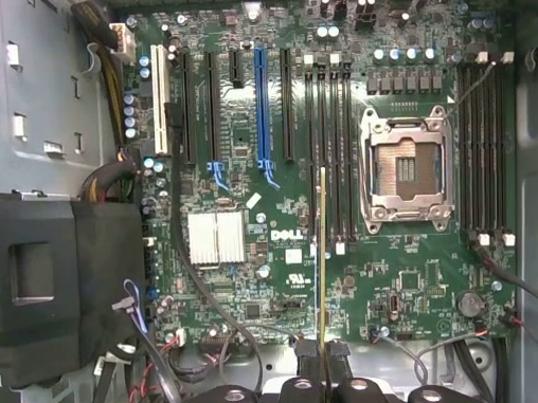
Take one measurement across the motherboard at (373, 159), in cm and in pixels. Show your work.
Actual size ≈ 30.6 cm
Opposite edges: (143, 163), (514, 158)
Size in the image = √((514 - 143)² + (163 - 158)²) = 371 px
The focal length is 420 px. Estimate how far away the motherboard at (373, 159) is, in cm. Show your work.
Depth = focal length · actual size / size in the image = 420 · 30.6 / 371 = 34.6 cm
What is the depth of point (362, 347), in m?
0.365
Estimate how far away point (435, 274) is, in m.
0.351
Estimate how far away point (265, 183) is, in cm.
34.9
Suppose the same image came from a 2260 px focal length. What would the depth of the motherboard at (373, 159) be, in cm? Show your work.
Depth = focal length · actual size / size in the image = 2260 · 30.6 / 371 = 186.4 cm
